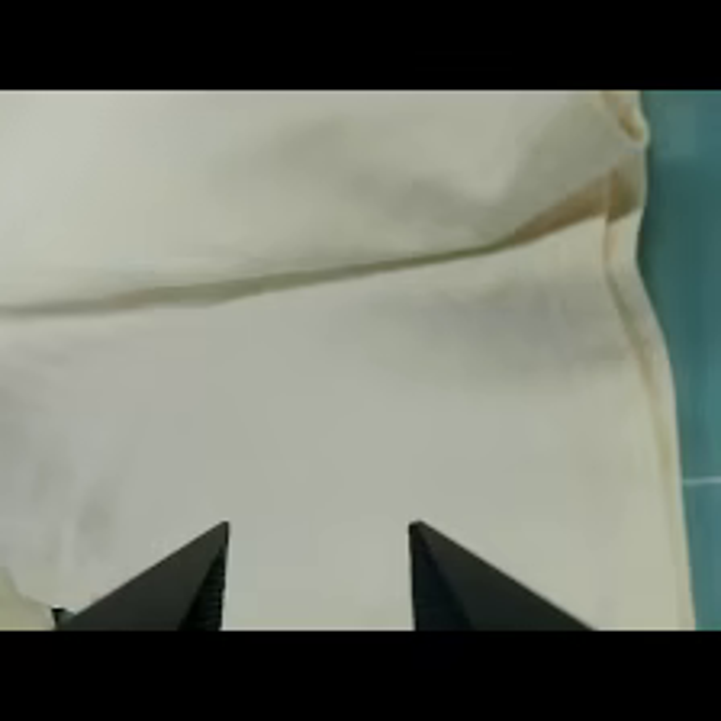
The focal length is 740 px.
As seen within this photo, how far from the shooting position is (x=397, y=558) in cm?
28.1

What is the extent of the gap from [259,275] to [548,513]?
0.141 m

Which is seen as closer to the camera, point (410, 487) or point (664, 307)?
point (664, 307)

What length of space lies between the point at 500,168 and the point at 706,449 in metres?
0.096

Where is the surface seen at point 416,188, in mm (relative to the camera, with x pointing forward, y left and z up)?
(236, -33, 68)

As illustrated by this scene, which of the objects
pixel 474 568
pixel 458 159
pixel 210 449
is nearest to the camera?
pixel 474 568

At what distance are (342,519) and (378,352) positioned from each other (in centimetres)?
7.3

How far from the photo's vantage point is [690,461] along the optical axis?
7.83 inches

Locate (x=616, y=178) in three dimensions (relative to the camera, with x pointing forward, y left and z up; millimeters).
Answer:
(195, -80, 59)

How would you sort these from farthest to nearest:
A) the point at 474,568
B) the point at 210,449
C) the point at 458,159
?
the point at 210,449, the point at 458,159, the point at 474,568

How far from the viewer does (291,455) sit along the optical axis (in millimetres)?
306

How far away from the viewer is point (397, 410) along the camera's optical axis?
26.3 cm

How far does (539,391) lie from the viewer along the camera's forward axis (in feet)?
0.737

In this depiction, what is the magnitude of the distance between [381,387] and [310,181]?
7.8 cm

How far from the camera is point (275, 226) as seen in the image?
0.280 m

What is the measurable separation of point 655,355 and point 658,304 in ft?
0.046

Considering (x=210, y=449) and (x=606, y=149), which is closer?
(x=606, y=149)

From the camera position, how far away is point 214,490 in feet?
1.126

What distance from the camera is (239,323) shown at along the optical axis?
0.306 metres

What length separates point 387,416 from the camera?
26.7 centimetres

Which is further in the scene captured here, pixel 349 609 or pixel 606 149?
pixel 349 609

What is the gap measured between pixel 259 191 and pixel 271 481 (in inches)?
4.71

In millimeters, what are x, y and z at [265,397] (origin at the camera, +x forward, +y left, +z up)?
(306, 20, 1)
